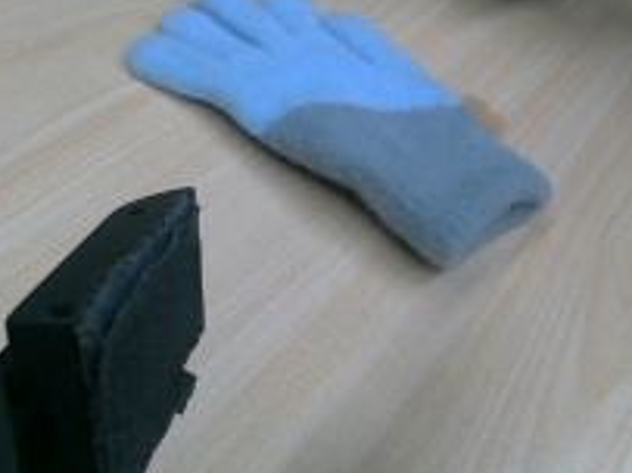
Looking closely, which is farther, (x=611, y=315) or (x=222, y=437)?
(x=611, y=315)

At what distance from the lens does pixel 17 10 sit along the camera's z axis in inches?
8.73

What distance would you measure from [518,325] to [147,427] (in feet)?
0.400

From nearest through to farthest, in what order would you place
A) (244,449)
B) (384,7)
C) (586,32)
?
(244,449)
(384,7)
(586,32)

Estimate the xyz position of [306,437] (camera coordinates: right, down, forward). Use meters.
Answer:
(-0.002, 0.043, 0.150)

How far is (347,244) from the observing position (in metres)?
0.187

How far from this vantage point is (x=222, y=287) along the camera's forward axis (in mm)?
170

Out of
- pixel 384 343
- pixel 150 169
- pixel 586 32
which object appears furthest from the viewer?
pixel 586 32

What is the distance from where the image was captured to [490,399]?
16.4cm

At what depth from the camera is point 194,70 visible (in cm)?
20.9

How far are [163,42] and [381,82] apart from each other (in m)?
0.071

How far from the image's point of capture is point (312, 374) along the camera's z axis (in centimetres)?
16.0

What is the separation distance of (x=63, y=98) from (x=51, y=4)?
0.154 ft

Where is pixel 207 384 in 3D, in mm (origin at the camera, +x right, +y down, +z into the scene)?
(-24, 32, 154)

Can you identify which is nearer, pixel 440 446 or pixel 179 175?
pixel 440 446

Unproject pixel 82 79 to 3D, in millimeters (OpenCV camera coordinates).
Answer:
(-70, -48, 208)

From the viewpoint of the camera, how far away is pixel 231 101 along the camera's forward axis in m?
0.201

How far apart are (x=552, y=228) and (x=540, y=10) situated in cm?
13.7

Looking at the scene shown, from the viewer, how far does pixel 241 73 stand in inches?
8.17

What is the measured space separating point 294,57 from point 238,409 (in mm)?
118

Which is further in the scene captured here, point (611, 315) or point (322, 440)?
point (611, 315)

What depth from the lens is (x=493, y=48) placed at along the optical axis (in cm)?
26.7
